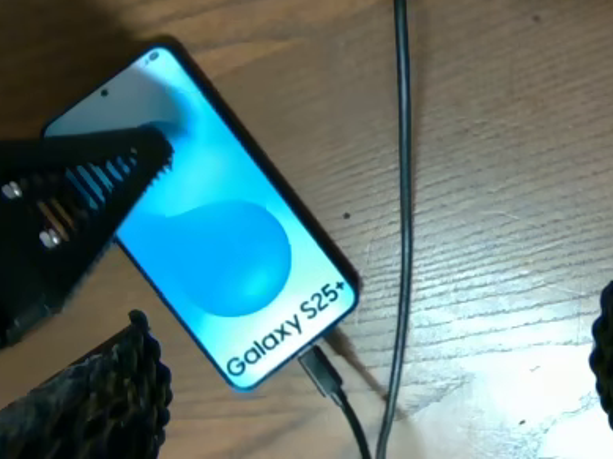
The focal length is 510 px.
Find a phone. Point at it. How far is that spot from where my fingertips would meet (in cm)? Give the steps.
Where the fingertips would meet: pixel (361, 360), depth ≈ 9.5 cm
Phone: pixel (243, 264), depth ≈ 25.3 cm
Forward = object depth - fingertip depth = 25.3 - 9.5 = 15.8 cm
Right of the fingertips ≈ -5.9 cm
Down from the fingertips ≈ 1.0 cm
Distance = √(forward² + right² + down²) = √(15.8² + (-5.9)² + 1.0²) = 16.9 cm
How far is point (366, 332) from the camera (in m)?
0.255
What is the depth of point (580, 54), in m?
0.207
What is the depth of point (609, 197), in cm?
21.6
